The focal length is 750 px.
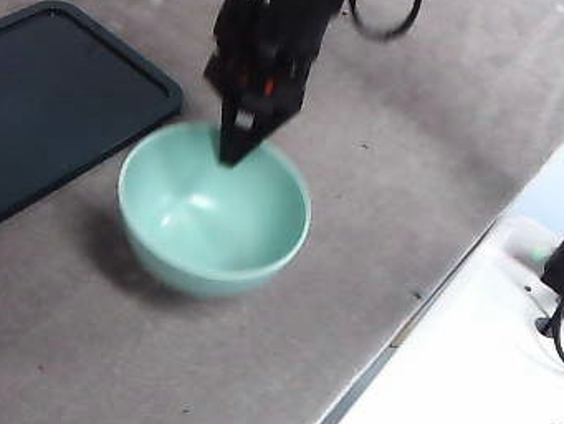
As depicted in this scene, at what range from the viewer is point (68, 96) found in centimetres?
61.4

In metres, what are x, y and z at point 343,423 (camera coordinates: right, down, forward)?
(0.040, 0.139, 0.486)

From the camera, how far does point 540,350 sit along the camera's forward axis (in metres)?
0.569

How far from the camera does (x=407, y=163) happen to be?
26.79 inches

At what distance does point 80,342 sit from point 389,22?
0.517 meters

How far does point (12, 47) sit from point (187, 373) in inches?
13.02

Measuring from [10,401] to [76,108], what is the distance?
0.852ft

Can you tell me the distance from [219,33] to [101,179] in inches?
6.29

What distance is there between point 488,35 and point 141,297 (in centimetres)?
54.7

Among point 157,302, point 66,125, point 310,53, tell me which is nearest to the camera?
point 310,53

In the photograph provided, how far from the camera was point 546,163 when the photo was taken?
2.415ft

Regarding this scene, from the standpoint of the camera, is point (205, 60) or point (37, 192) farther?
point (205, 60)

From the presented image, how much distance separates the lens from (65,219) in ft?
1.759

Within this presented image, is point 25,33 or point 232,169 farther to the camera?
point 25,33

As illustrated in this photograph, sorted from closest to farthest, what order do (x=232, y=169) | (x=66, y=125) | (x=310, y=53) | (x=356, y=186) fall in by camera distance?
(x=310, y=53)
(x=232, y=169)
(x=66, y=125)
(x=356, y=186)

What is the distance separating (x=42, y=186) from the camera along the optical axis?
54.6 centimetres

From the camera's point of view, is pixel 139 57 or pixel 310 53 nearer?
pixel 310 53

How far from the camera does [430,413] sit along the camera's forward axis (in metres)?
0.507

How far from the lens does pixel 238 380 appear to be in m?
0.485

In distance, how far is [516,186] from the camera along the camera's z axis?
0.700 meters

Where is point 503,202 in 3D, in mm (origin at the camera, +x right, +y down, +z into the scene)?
(198, -8, 678)

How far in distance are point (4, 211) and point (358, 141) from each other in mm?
312

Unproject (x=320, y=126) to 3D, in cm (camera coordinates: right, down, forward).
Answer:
(3.4, -7.6, 68.2)
